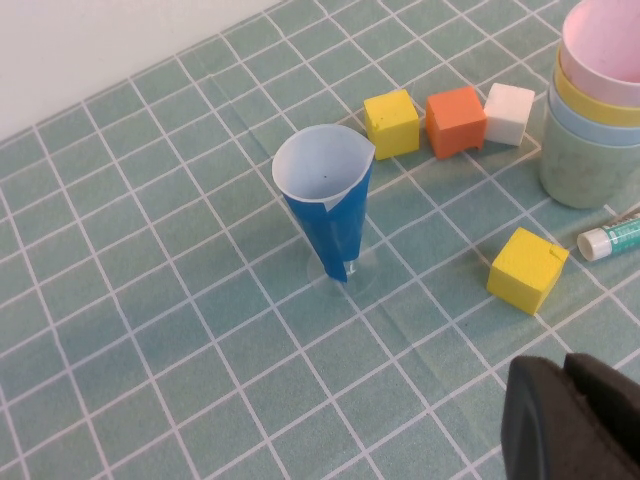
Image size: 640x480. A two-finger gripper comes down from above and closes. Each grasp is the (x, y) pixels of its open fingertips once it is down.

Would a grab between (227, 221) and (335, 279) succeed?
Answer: No

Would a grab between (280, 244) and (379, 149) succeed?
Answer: Yes

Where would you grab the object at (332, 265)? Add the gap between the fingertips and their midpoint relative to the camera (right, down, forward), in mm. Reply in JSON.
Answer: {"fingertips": [[263, 206], [396, 179]], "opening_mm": 80, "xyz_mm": [4, -32, 359]}

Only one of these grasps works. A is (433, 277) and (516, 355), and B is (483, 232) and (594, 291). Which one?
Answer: B

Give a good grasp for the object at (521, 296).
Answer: [[485, 257], [565, 301]]

